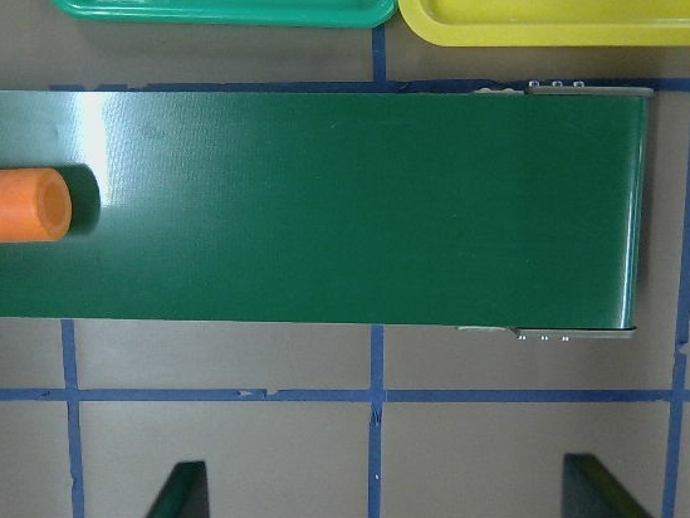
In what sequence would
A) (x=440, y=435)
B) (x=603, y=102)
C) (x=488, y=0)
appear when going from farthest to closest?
(x=440, y=435) → (x=488, y=0) → (x=603, y=102)

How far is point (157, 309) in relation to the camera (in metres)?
0.39

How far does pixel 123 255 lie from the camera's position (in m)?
0.39

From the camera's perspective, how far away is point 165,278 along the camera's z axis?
1.268 feet

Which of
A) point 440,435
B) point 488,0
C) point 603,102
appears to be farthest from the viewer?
point 440,435

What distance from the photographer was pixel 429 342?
0.46 meters

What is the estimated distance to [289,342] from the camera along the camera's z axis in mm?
464

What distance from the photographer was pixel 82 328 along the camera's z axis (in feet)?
1.52

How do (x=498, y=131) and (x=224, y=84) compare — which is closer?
(x=498, y=131)

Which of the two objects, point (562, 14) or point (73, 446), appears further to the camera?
point (73, 446)

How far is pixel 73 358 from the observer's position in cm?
46.7

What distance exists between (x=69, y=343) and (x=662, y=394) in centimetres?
47.6

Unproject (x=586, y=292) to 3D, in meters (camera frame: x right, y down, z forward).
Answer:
(0.158, 0.022, 0.384)

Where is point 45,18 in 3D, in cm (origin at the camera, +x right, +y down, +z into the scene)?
(-22.3, -18.0, 43.2)

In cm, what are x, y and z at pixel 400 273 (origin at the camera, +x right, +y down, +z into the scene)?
(3.6, 1.0, 38.5)

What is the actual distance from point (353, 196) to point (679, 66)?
0.27 meters

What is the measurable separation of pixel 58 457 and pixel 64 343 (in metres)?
0.10

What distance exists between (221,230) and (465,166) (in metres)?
0.16

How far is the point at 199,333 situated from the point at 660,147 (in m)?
0.38

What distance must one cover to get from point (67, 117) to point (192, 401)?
235 millimetres

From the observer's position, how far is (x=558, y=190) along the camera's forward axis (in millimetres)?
377

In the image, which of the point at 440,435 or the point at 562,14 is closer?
the point at 562,14

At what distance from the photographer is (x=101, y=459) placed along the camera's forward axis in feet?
1.57
